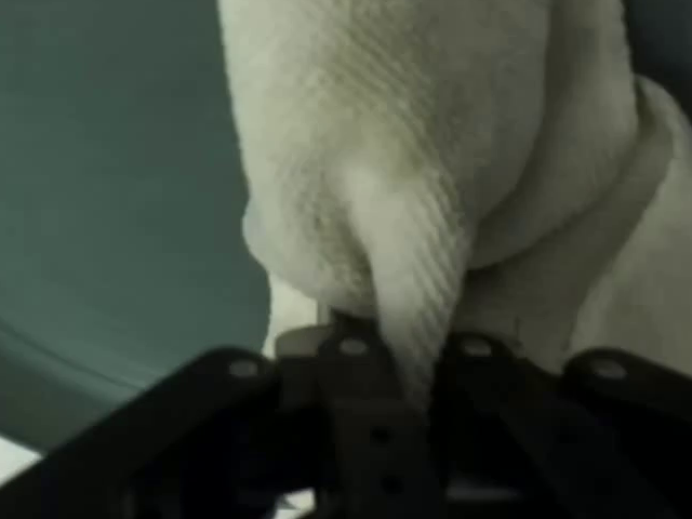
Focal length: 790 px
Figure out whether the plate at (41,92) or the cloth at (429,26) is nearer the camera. cloth
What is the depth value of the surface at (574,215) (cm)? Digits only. 17
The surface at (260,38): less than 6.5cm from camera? No
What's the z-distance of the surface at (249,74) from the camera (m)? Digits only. 0.14
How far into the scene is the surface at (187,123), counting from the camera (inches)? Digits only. 8
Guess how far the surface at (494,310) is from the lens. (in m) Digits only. 0.17
